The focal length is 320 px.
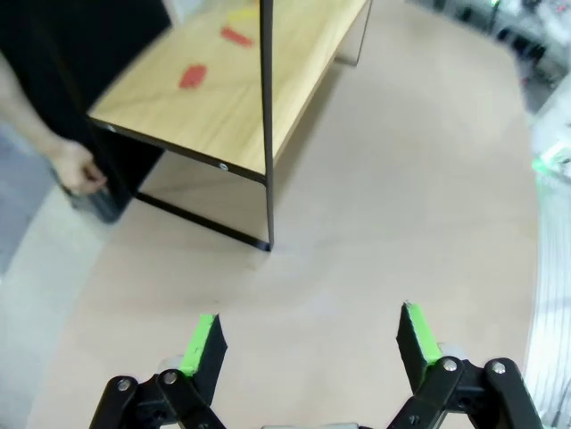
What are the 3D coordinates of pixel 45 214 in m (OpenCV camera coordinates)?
(-1.157, -0.026, 1.257)

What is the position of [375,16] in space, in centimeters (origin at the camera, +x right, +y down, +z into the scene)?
(21.1, -48.0, 64.2)

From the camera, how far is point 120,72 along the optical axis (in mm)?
457

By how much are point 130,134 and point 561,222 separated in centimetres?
90.0

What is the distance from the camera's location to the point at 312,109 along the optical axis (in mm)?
491

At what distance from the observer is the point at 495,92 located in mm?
564

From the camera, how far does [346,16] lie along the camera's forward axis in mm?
354

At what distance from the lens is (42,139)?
1.447 feet

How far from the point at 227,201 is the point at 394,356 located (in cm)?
28.3

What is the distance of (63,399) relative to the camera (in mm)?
283

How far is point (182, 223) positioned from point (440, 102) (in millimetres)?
490

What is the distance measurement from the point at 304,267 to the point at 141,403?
12.04 inches

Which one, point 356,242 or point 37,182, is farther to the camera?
point 37,182

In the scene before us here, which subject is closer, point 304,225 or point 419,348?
point 419,348

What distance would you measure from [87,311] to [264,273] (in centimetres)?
23.0

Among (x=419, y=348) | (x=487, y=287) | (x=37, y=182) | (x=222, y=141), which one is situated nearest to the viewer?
(x=419, y=348)

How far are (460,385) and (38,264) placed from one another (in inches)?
62.63

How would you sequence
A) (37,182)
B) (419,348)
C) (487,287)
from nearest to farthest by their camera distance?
1. (419,348)
2. (487,287)
3. (37,182)

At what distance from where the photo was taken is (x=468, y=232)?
16.35 inches

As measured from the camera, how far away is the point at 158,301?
0.352m

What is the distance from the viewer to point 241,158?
24.9cm

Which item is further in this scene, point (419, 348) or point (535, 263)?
point (535, 263)

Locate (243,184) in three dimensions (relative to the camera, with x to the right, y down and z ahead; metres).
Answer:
(-0.057, -0.046, 0.426)
